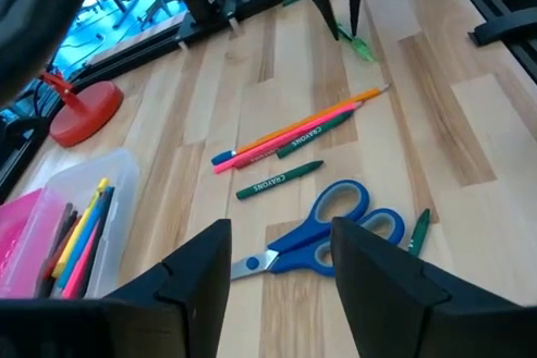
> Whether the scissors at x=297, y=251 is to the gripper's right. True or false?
True.
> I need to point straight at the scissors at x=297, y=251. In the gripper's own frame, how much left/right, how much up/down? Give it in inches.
right 1.0, down 3.6
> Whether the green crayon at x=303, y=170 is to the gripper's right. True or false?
True.
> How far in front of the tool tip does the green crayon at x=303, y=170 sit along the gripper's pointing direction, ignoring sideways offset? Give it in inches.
8.3
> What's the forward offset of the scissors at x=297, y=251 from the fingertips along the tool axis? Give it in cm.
13.7
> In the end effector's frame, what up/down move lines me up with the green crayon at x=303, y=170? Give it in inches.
down 2.1
